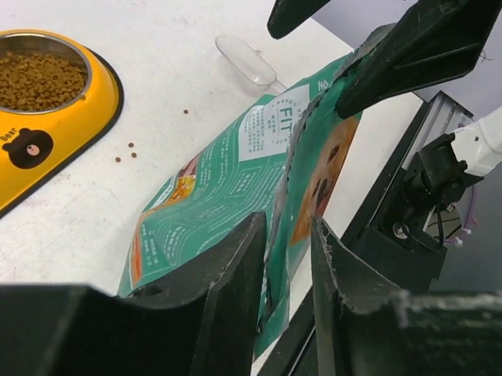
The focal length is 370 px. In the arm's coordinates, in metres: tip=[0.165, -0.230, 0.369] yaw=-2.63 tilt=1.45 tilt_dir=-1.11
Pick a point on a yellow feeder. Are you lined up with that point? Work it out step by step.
Yellow feeder: pixel (42, 140)
Where the gripper would land if lowered vertically: (195, 343)
Error right in the image ≈ -0.224 m
Error up in the image ≈ 0.210 m
Image right, in the arm's axes = (cos(yaw), sin(yaw)) = (cos(-2.63), sin(-2.63)) = (-0.872, -0.490)
Image up, in the arm's axes = (-sin(yaw), cos(yaw)) = (0.490, -0.872)
Move = error right · image right + error up · image up = -0.224 · (-0.872, -0.490) + 0.210 · (0.490, -0.872) = (0.298, -0.073) m
Goal = tip + move = (0.165, -0.230) + (0.298, -0.073) = (0.463, -0.303) m
Length of the move = √(0.298² + (-0.073)²) = 0.307 m
Lined up (within 0.02 m)? 0.307 ≥ 0.02, so no
